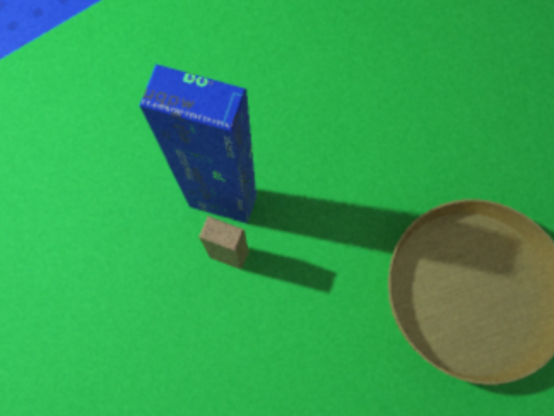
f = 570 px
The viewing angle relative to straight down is 16 deg.
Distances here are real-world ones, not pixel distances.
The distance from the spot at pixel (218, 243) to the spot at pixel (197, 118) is 8 centimetres.
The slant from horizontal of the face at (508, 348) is 0 deg.
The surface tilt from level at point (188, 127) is 89 deg.
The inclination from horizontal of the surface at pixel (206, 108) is 0 deg.
